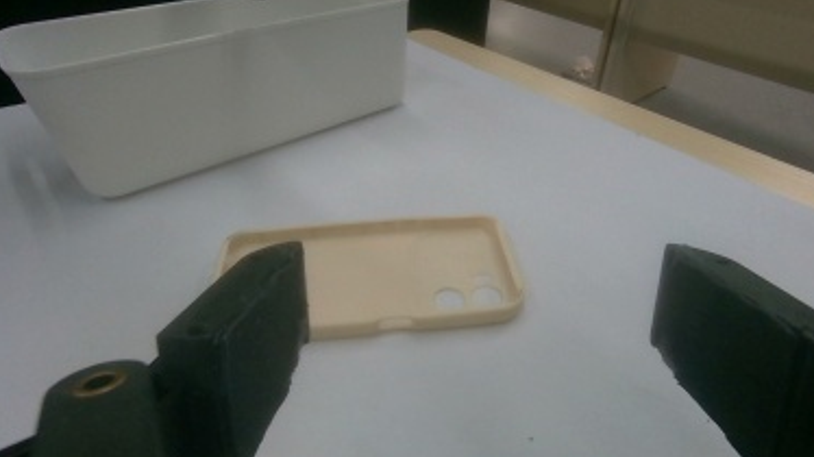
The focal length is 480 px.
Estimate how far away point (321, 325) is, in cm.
23.5
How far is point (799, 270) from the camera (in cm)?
28.1
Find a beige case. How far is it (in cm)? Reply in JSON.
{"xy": [390, 275], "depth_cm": 27.1}
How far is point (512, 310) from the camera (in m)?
0.25
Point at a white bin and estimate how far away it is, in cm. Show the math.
Pixel: (192, 79)
Edge pixels: (38, 115), (404, 59)
Apparent span = √((404 − 38)² + (115 − 59)²) = 370 px
Actual span ≈ 25.5 cm
Depth = focal length × actual span ÷ apparent span = 480 × 25.5 ÷ 370 = 33.1 cm
